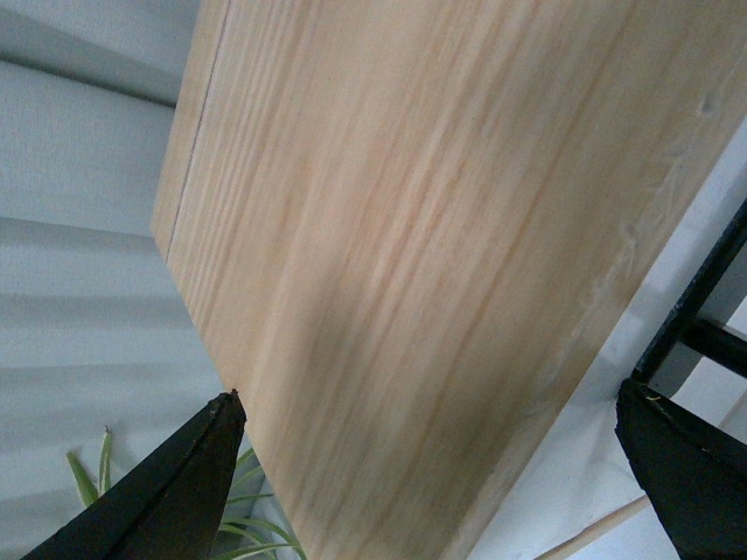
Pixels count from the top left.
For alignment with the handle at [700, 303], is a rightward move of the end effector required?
yes
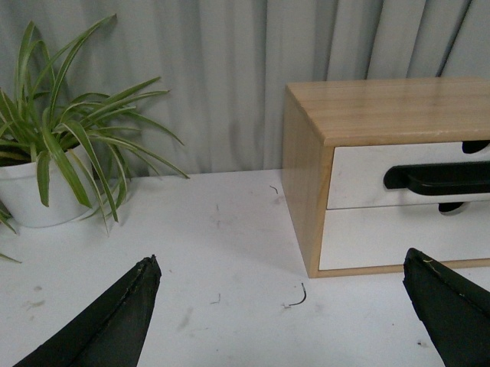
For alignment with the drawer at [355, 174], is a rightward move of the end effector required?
yes
